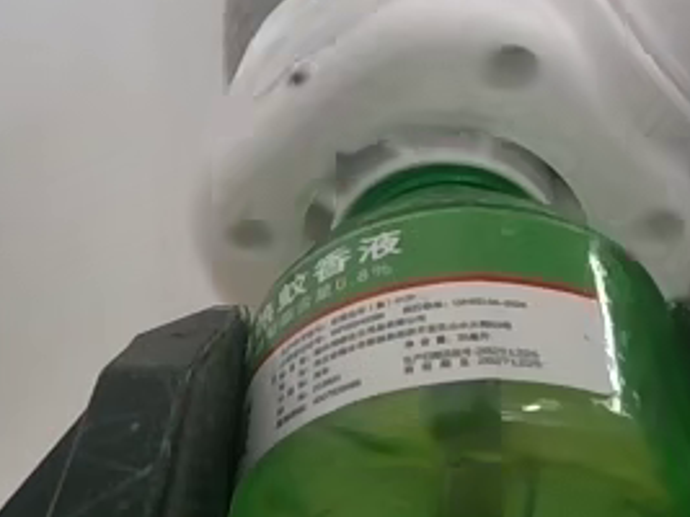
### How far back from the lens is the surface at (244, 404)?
about 86 mm

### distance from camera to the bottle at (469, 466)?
about 75 mm

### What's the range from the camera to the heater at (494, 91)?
about 110 mm

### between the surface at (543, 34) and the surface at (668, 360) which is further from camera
the surface at (543, 34)

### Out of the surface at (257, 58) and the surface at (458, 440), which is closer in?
the surface at (458, 440)

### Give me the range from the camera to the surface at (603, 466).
about 74 mm

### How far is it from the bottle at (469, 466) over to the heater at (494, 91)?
about 49 mm

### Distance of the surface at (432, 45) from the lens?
about 109 mm

